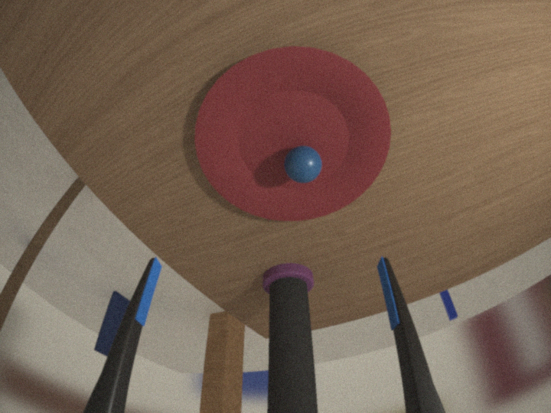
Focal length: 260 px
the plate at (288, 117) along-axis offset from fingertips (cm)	18.1
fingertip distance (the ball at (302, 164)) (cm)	15.1
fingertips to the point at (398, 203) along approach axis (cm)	18.6
